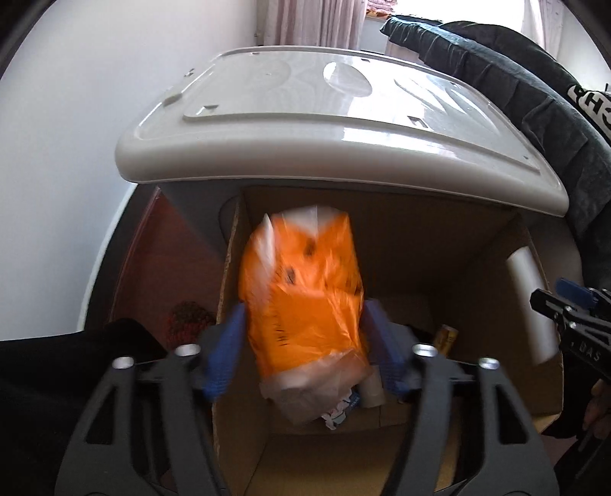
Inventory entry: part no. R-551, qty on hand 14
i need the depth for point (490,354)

255 mm

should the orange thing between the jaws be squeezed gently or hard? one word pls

Gently

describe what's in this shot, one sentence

A gripper holds an orange and white plastic package over an open cardboard box, with a pale plastic lid behind it and another gripper partly visible at the right.

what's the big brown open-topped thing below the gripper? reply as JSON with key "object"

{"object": "cardboard box"}

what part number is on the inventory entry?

The part number is R-551.

